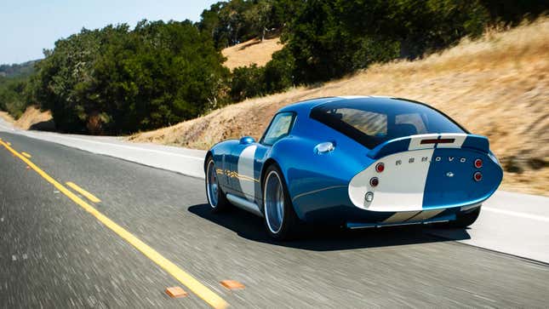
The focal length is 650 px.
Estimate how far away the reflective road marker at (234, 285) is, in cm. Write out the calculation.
Edge pixels: (220, 283), (244, 286)
Physical span parallel to the image plane ~ 17.7 cm
Span in pixels = sqrt((244 - 220)**2 + (286 - 283)**2) = 24 px
Depth = focal length * physical span / span in pixels = 650 * 17.7 / 24 = 479.4 cm
